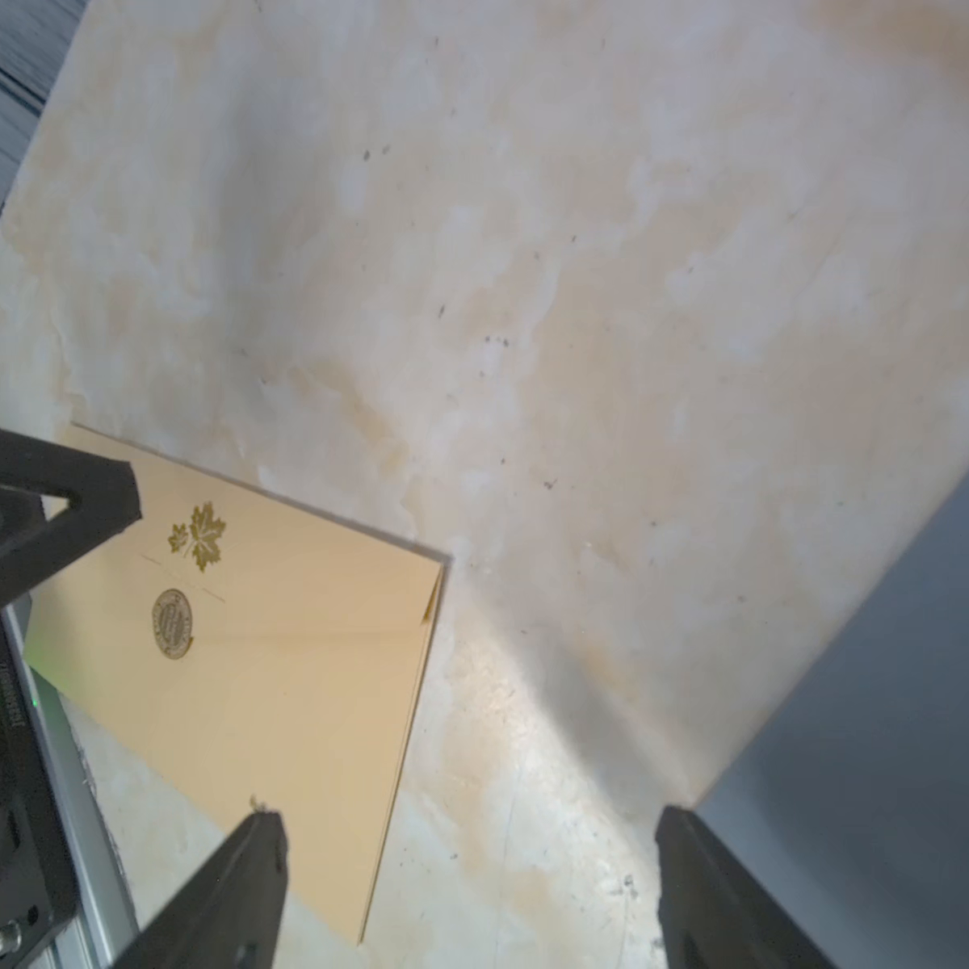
the envelope at x=296, y=671 from gripper fingertips: 9.9 centimetres
